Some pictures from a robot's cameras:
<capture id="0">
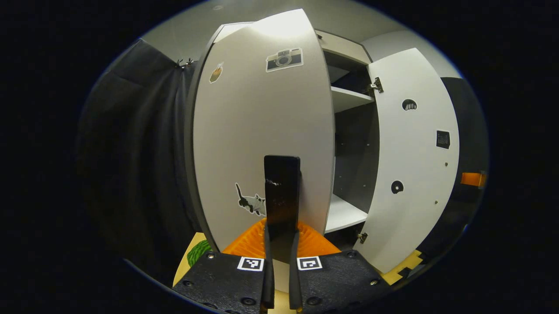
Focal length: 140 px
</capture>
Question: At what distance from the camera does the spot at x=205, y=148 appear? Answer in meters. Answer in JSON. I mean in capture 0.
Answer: {"answer_m": 0.133}

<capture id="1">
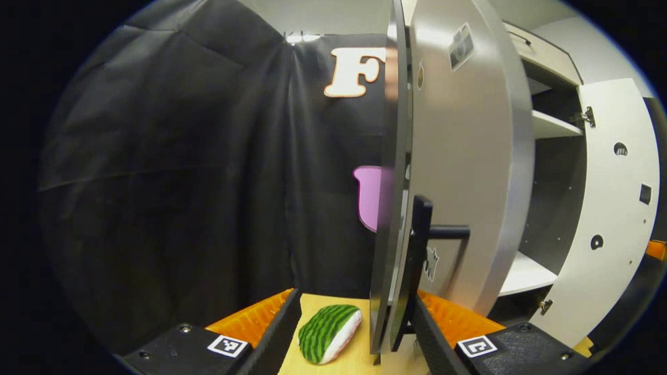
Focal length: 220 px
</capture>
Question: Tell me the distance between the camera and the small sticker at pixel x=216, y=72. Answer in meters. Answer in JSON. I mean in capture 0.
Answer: {"answer_m": 0.123}

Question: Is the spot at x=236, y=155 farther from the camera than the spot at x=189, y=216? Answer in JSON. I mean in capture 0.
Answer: {"answer": false}

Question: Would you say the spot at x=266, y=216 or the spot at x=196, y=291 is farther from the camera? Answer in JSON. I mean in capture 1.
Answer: {"answer": "spot at x=266, y=216"}

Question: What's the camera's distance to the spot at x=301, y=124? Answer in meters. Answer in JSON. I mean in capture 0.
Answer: {"answer_m": 0.116}

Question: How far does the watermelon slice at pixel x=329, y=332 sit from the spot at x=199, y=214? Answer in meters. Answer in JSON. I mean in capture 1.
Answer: {"answer_m": 0.544}

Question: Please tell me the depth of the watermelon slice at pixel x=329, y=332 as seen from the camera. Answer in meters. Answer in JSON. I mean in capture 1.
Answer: {"answer_m": 0.392}

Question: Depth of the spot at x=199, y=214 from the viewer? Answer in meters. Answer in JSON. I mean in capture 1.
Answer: {"answer_m": 0.598}

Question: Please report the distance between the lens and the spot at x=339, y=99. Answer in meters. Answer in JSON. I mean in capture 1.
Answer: {"answer_m": 0.841}

